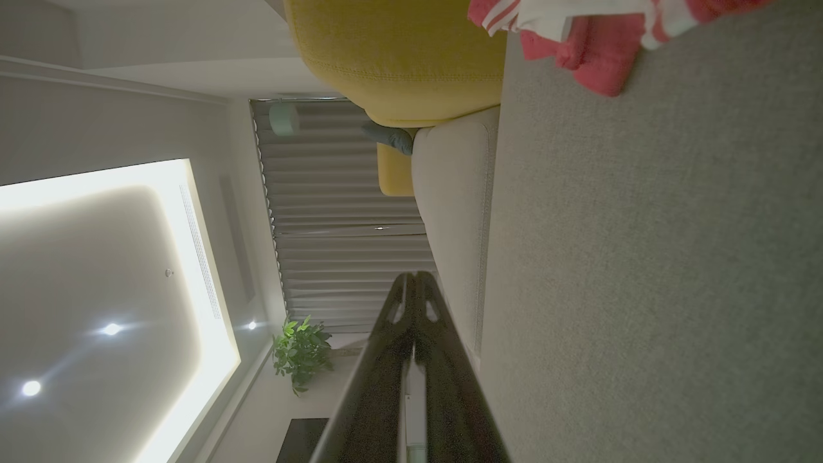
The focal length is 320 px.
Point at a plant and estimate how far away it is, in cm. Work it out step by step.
Location: (301, 346)
Endpoints: (276, 371), (324, 332)
Span in pixels = sqrt((324 - 276)^2 + (371 - 332)^2) = 62 px
True span: about 69.4 cm
Distance = focal length * true span / span in pixels = 320 * 69.4 / 62 = 358.2 cm
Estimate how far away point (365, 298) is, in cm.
427.5
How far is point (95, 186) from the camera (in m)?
1.911
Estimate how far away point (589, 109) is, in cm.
18.6
